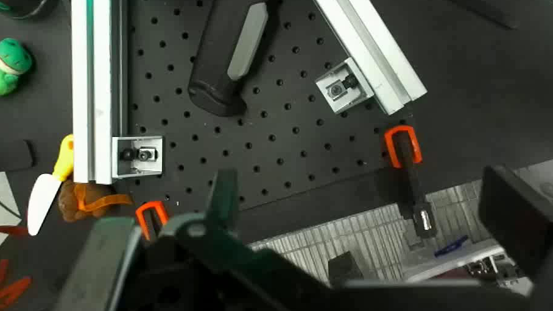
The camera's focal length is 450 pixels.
[request] Where in the image can you see a brown stuffed toy?
[reply] (73, 201)
